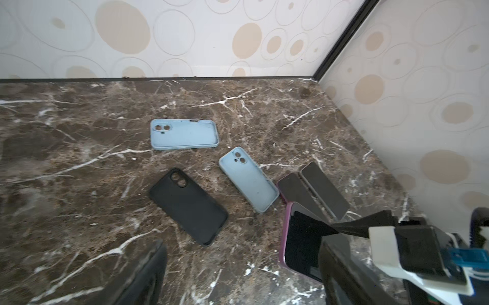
In this photo, is the gripper on the right or the left side of the light blue case at (245,174)?
Answer: Left.
Which sideways move, left or right, gets the gripper away from the phone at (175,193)?
Answer: Right.
Is 0.2 m forward too far, in the sense that the gripper's fingertips would go past the light blue case at (245,174)? Answer yes or no.
Answer: No.
